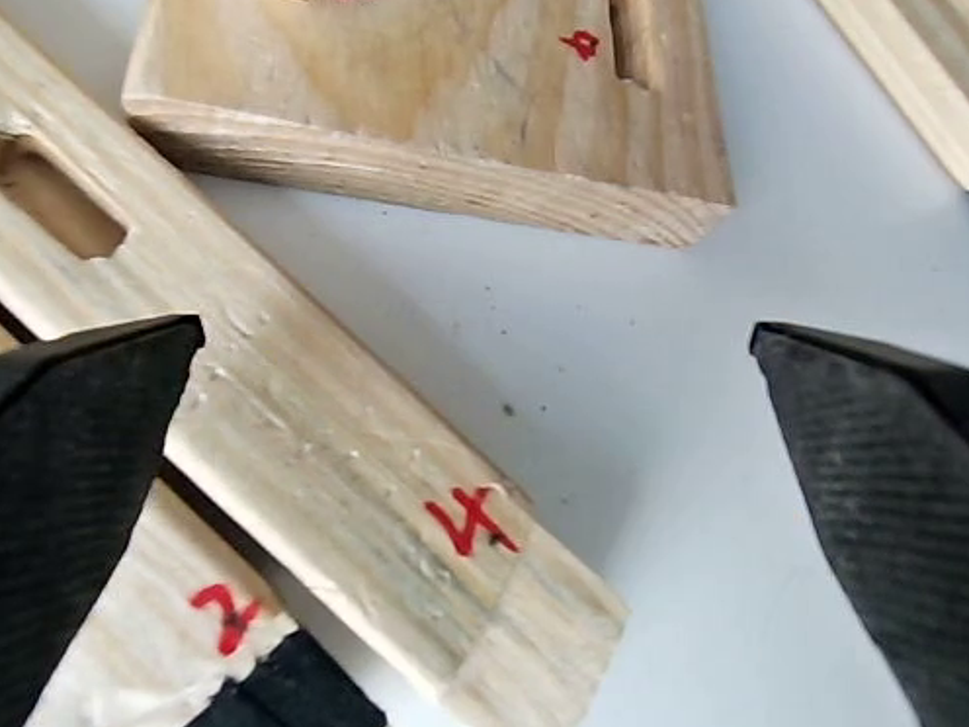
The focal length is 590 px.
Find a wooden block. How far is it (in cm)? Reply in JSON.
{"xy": [501, 59], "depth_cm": 14.7}
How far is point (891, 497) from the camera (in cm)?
6.7
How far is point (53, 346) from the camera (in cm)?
7.0
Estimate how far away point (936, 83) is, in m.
0.217
